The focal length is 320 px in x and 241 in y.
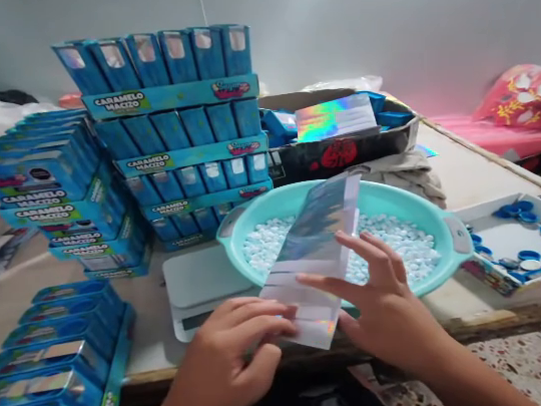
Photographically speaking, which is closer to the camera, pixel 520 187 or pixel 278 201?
pixel 278 201

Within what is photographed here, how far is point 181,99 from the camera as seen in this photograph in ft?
1.348

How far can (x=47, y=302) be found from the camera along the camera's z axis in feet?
1.222

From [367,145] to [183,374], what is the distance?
574mm

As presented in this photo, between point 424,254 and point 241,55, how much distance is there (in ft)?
1.314

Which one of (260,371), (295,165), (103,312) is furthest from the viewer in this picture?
(295,165)

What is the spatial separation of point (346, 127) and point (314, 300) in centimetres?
52.8

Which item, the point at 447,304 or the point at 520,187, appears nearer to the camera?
the point at 447,304

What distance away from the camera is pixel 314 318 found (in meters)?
0.295

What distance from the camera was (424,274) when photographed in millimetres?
369

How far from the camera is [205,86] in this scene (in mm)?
408

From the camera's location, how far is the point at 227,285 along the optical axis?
0.439m

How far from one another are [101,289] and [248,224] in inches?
8.78

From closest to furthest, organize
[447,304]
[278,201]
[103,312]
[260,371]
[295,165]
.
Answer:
[260,371] → [103,312] → [447,304] → [278,201] → [295,165]

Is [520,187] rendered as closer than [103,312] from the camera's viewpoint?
No

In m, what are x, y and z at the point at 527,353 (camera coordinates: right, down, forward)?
(0.851, 0.660, 1.000)

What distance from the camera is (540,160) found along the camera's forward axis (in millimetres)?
1328

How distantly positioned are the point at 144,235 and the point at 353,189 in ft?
1.243

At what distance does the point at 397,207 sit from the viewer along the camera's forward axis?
1.666 feet

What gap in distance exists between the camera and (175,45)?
0.372 metres

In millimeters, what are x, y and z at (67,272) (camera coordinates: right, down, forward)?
(-362, 166, 566)

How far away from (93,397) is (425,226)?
0.480m

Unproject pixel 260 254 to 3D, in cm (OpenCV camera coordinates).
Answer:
(-1.4, 9.6, 44.4)
